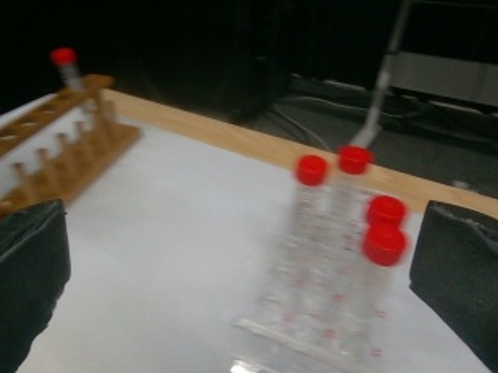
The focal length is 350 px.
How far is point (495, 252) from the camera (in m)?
0.07
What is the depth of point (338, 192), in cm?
24.3
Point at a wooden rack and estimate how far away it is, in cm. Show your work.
Position in the image: (68, 171)
Opposite edges: (17, 118), (68, 202)
Size in pixels = sqrt((68 - 17)**2 + (202 - 118)**2) = 98 px
Physical size ~ 10.4 cm
Depth = focal length * physical size / size in pixels = 350 * 10.4 / 98 = 37.1 cm
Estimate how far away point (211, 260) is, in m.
0.33
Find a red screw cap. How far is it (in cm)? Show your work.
Position in the image: (311, 165)
Opposite edges: (296, 170), (325, 170)
Size in pixels = 325 - 296 = 29 px
Physical size ~ 1.7 cm
Depth = focal length * physical size / size in pixels = 350 * 1.7 / 29 = 20.5 cm
